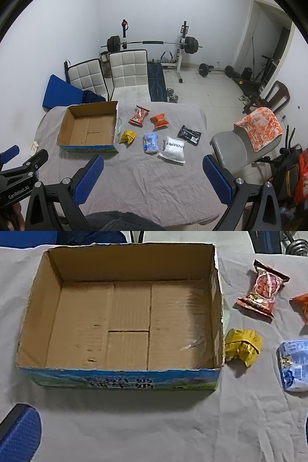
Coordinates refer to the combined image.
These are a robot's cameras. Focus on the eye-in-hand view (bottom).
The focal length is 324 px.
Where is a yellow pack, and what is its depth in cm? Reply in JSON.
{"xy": [242, 346], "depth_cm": 55.0}
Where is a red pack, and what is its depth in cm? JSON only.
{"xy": [263, 291], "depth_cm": 63.0}
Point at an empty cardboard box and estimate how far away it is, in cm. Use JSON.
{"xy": [45, 317], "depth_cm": 58.7}
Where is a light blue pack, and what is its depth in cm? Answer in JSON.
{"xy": [300, 365], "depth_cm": 54.5}
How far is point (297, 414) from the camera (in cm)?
51.8
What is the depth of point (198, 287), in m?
0.662
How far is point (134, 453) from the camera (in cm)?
48.6
